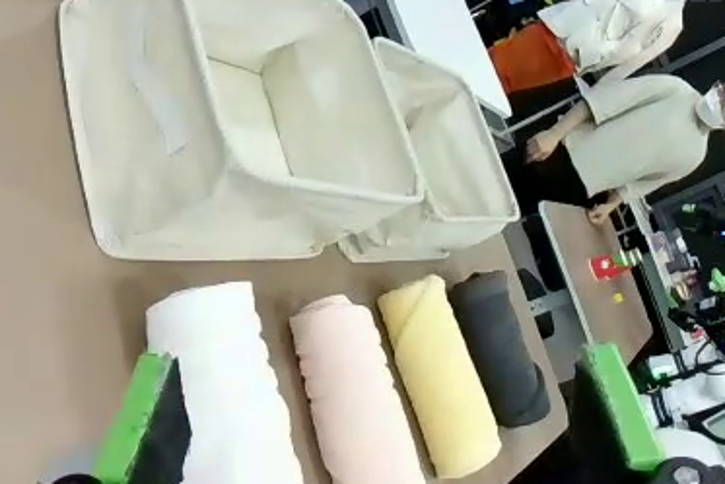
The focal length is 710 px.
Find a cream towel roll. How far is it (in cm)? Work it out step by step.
Position in the image: (364, 434)
Edges: (317, 434), (402, 407)
Span in pixels = √((402 − 317)² + (434 − 407)²) = 89 px
Physical span ≈ 7.4 cm
Depth = focal length × physical span ÷ span in pixels = 710 × 7.4 ÷ 89 = 59.0 cm
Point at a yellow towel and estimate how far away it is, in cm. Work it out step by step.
Position in the image: (430, 346)
Edges: (407, 286), (474, 471)
Span in pixels = √((474 − 407)² + (471 − 286)²) = 197 px
Physical span ≈ 20.7 cm
Depth = focal length × physical span ÷ span in pixels = 710 × 20.7 ÷ 197 = 74.6 cm
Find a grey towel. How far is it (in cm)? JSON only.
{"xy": [484, 315], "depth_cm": 87.2}
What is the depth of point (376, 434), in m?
0.54
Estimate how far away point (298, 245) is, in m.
0.64
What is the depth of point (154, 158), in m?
0.45
